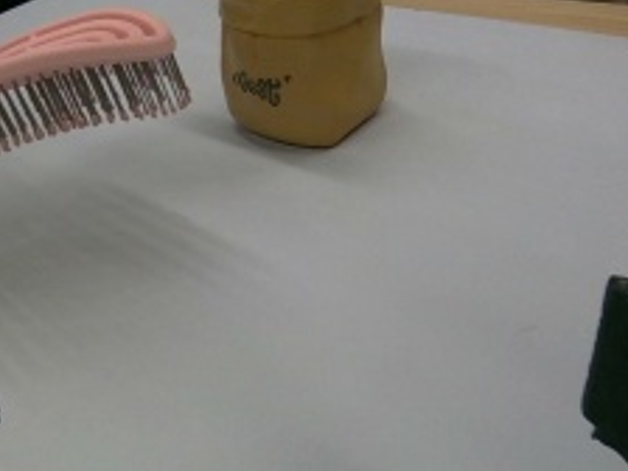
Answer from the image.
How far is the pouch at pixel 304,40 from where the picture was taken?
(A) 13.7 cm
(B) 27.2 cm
B
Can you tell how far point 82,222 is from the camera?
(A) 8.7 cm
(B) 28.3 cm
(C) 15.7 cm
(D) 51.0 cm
B
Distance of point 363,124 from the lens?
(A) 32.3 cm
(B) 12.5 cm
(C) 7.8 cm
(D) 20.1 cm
A
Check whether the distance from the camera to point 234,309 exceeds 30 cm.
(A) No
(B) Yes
A
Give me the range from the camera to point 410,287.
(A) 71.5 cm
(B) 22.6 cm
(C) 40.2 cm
B
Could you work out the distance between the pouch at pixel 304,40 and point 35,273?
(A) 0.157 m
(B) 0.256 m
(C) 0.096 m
A
